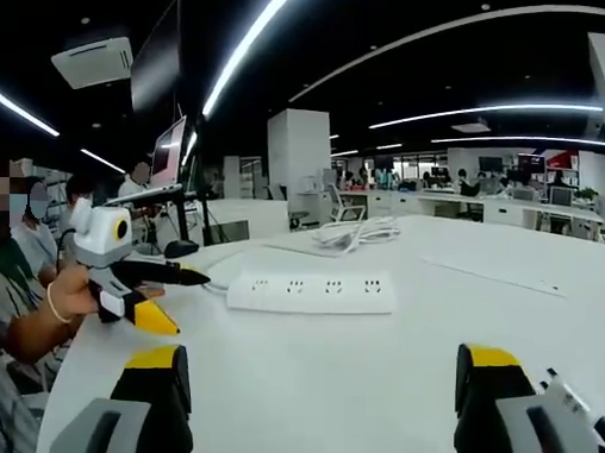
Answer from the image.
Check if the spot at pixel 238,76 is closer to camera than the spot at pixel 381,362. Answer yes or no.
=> No
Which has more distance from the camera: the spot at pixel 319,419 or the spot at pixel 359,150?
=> spot at pixel 359,150
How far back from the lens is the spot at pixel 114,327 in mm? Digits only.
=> 242
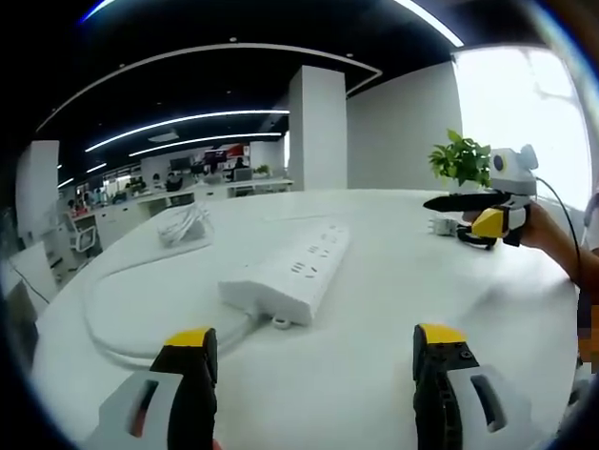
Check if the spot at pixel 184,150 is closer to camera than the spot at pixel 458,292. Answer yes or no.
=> No
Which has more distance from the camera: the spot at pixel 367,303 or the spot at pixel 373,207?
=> spot at pixel 373,207
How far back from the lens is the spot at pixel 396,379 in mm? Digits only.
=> 86
